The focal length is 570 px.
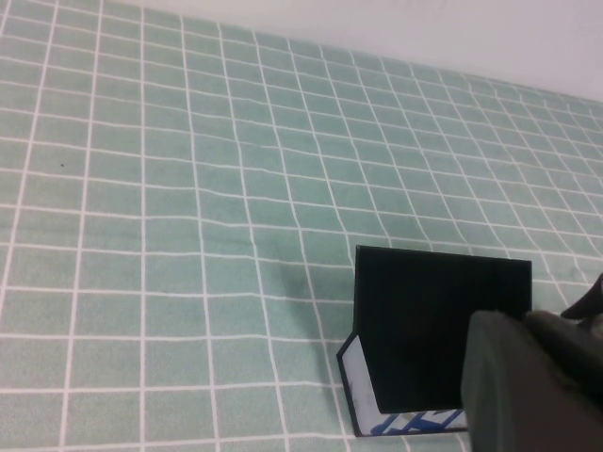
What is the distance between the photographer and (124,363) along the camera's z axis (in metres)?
0.401

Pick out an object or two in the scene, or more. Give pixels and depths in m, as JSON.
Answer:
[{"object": "case", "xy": [433, 321], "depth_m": 0.421}]

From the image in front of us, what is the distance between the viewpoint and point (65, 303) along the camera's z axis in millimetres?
419

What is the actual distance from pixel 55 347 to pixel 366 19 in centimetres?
60.3

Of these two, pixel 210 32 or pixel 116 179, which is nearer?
pixel 116 179

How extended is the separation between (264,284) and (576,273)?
0.366 metres

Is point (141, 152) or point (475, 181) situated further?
point (475, 181)

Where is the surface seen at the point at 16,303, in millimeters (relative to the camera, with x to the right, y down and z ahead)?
(-200, 50, 407)

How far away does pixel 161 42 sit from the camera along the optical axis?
0.690m

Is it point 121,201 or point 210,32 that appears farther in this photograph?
point 210,32

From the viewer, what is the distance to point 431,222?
2.025ft

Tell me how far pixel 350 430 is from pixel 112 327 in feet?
0.625

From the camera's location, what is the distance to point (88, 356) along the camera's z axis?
0.397 metres

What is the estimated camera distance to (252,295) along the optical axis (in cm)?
47.5

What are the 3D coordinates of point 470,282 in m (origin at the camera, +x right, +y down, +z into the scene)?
(0.132, 0.038, 0.437)

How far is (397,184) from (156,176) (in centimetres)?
26.9

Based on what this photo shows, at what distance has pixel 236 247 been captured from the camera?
0.506m

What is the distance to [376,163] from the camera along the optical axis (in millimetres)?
661
